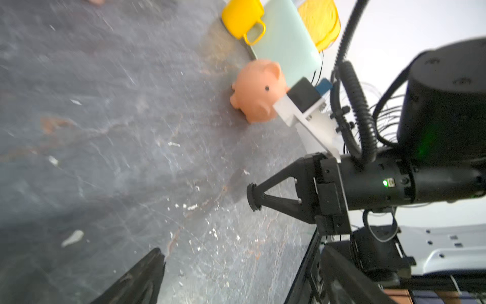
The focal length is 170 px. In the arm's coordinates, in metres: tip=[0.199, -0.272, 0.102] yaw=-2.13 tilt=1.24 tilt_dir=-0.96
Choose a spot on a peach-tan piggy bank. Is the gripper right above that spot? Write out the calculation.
Peach-tan piggy bank: pixel (260, 87)
Where the gripper would land: (157, 259)
Gap right in the image ~ 0.083 m
Gap up in the image ~ 0.245 m
Image right, in the arm's axes = (cos(yaw), sin(yaw)) = (cos(-2.13), sin(-2.13)) = (-0.531, -0.848)
Image up, in the arm's axes = (-sin(yaw), cos(yaw)) = (0.848, -0.531)
Move = gap right * image right + gap up * image up = 0.083 * (-0.531, -0.848) + 0.245 * (0.848, -0.531) = (0.164, -0.200) m
Goal = tip + move = (0.199, -0.272) + (0.164, -0.200) = (0.363, -0.472) m
Length of the move = sqrt(0.164**2 + (-0.200)**2) = 0.259 m
Lined up (within 0.02 m)? 0.259 >= 0.02, so no
